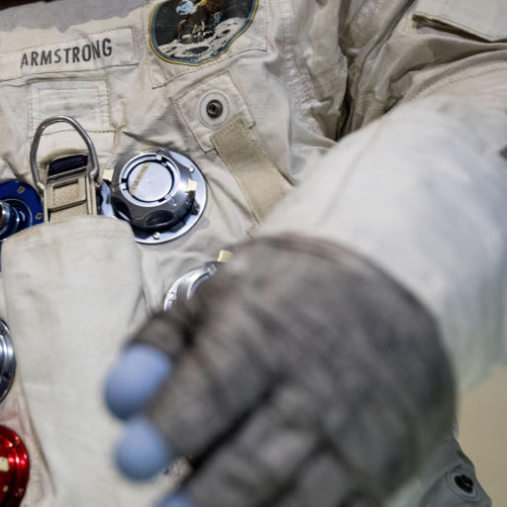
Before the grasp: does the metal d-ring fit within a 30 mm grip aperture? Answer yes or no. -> no
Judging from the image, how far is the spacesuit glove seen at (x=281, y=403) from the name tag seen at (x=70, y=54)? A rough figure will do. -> 453 mm
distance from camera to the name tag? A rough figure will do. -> 829 mm
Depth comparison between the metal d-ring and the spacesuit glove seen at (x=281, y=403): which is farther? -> the metal d-ring
